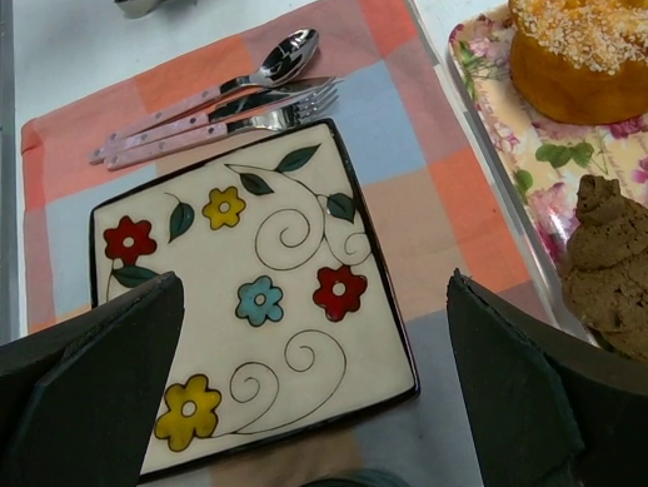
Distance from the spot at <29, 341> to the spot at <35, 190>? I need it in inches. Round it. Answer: Around 16 in
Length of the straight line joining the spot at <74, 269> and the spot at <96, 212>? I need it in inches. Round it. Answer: Around 2 in
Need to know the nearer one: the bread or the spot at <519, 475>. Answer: The spot at <519, 475>
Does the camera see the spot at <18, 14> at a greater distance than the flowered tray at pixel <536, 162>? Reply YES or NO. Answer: YES
